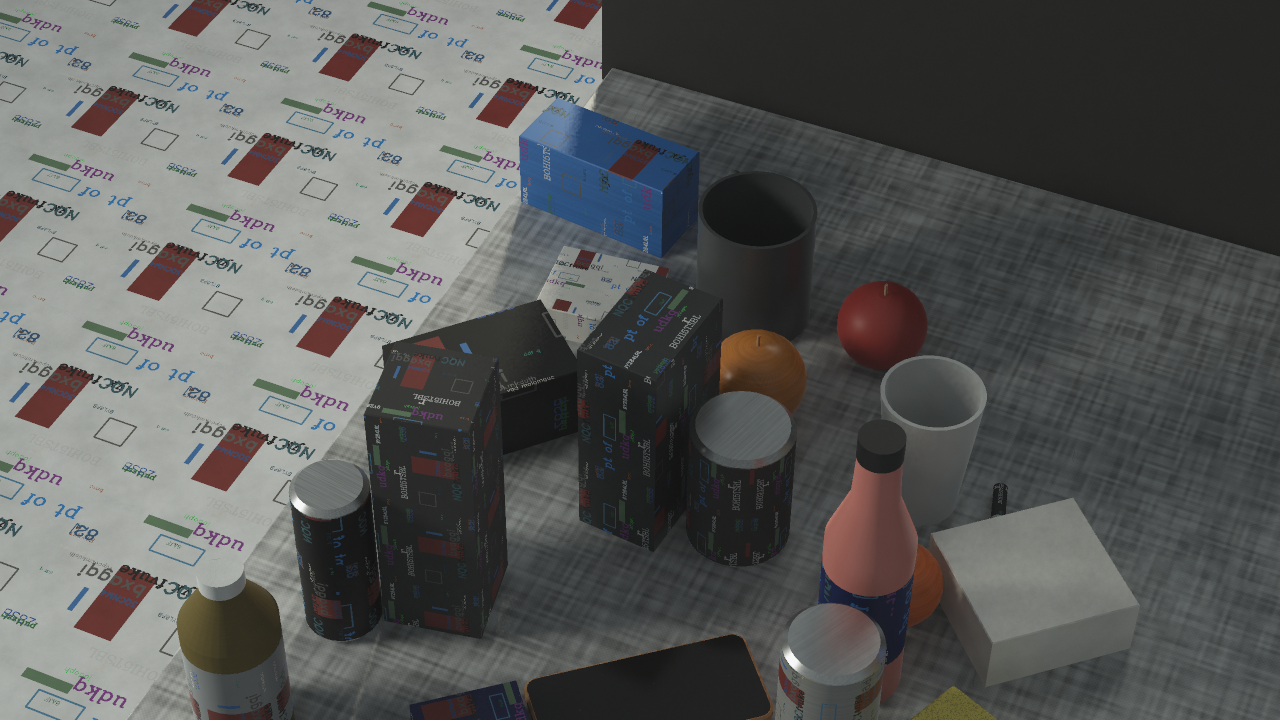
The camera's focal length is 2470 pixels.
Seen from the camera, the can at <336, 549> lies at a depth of 1.62 m.
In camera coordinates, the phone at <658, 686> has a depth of 1.66 m.
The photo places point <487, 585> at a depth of 1.69 m.
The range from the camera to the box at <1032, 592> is 1.67 m.
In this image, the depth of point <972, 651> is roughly 1.68 m.
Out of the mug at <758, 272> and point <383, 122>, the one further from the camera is point <383, 122>.
